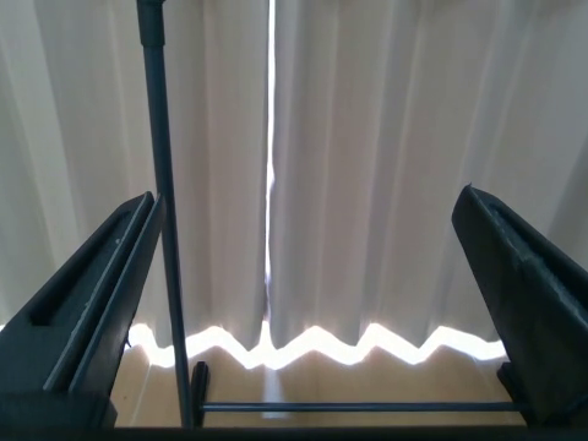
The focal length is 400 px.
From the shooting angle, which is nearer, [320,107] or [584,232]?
[320,107]

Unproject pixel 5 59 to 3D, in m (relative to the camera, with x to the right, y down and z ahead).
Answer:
(-0.522, -0.292, 0.692)

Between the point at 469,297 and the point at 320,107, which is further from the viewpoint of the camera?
the point at 469,297

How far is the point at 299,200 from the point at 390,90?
281 mm

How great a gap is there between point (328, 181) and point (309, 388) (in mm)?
479

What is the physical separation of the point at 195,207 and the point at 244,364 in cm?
41.0

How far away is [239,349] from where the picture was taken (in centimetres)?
99.5

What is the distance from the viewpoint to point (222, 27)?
2.250ft

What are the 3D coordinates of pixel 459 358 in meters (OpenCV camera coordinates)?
(0.419, 0.349, 1.022)

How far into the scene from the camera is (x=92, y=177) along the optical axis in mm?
808

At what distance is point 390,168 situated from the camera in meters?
0.825

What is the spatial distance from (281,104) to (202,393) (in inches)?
25.31

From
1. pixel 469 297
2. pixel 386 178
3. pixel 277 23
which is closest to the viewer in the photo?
pixel 277 23

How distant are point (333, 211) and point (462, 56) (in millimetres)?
379

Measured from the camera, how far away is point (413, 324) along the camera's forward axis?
3.337 feet

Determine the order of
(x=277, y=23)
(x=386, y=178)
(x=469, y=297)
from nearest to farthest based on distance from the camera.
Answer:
1. (x=277, y=23)
2. (x=386, y=178)
3. (x=469, y=297)

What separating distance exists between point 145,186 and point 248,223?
231mm

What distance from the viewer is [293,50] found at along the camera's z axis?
0.708m

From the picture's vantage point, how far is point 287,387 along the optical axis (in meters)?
0.918

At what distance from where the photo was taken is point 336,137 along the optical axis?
0.794 meters

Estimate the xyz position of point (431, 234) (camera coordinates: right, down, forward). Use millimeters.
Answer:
(307, 31, 905)

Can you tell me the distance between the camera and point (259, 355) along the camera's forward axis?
98.3cm

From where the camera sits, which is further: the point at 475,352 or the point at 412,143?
the point at 475,352
